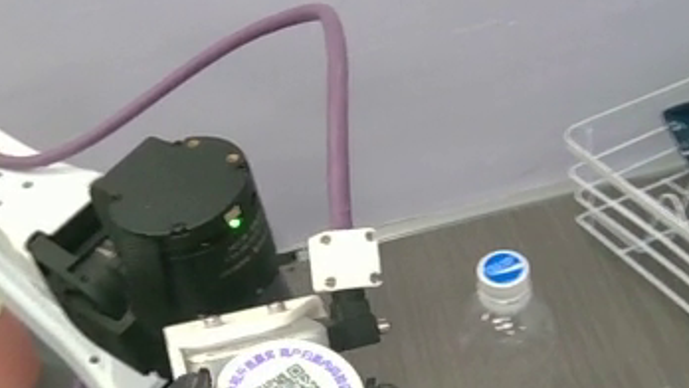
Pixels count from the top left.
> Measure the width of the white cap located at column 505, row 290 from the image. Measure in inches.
Approx. 1.2 inches
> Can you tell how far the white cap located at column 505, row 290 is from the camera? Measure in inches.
Approx. 18.1 inches
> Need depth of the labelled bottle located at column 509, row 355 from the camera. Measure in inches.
Approx. 19.6 inches
